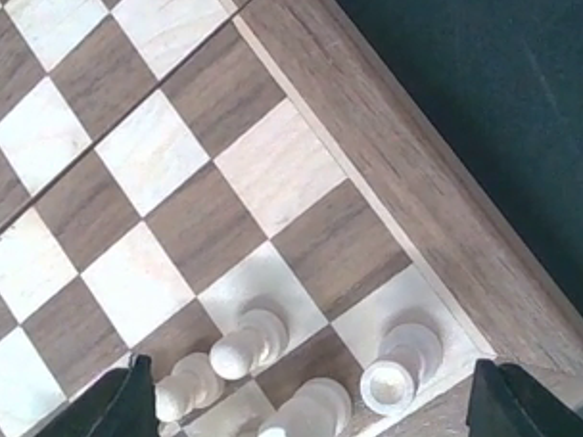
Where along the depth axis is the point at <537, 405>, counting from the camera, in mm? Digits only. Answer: 79
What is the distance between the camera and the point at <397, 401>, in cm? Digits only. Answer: 18.4
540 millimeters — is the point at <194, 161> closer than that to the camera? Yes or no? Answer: Yes
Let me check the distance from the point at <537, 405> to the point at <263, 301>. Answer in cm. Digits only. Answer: 15.1
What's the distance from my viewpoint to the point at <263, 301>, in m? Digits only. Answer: 0.226
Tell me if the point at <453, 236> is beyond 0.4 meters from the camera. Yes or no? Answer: No
